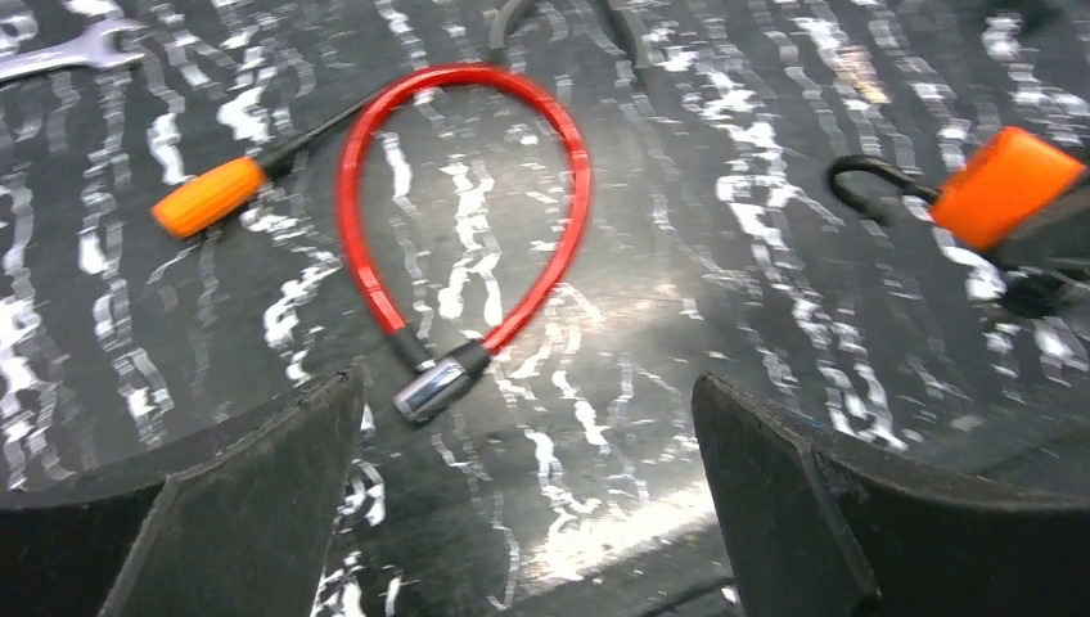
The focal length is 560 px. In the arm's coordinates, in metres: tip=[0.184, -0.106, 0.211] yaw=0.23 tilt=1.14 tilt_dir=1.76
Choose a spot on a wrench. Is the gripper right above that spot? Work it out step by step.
Wrench: pixel (93, 52)
Spot straight below the gripper: (501, 427)
Gap right in the picture ≈ -0.284 m
Gap up in the picture ≈ 0.247 m
Picture right, in the arm's axes = (cos(yaw), sin(yaw)) = (cos(0.23), sin(0.23)) = (0.974, 0.228)
Picture up, in the arm's axes = (-sin(yaw), cos(yaw)) = (-0.228, 0.974)
Move = gap right * picture right + gap up * picture up = -0.284 * (0.974, 0.228) + 0.247 * (-0.228, 0.974) = (-0.333, 0.176) m
Goal = tip + move = (0.184, -0.106) + (-0.333, 0.176) = (-0.149, 0.070) m
Distance to move = sqrt((-0.333)^2 + 0.176^2) = 0.377 m
Lined up (within 0.02 m)? 0.377 >= 0.02, so no
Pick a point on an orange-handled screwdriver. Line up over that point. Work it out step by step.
Orange-handled screwdriver: pixel (217, 192)
Spot straight below the gripper: (501, 427)
Gap right in the picture ≈ -0.177 m
Gap up in the picture ≈ 0.137 m
Picture right, in the arm's axes = (cos(yaw), sin(yaw)) = (cos(0.23), sin(0.23)) = (0.974, 0.228)
Picture up, in the arm's axes = (-sin(yaw), cos(yaw)) = (-0.228, 0.974)
Move = gap right * picture right + gap up * picture up = -0.177 * (0.974, 0.228) + 0.137 * (-0.228, 0.974) = (-0.204, 0.093) m
Goal = tip + move = (0.184, -0.106) + (-0.204, 0.093) = (-0.020, -0.013) m
Distance to move = sqrt((-0.204)^2 + 0.093^2) = 0.224 m
Lined up already (within 0.02 m)? 0.224 >= 0.02, so no
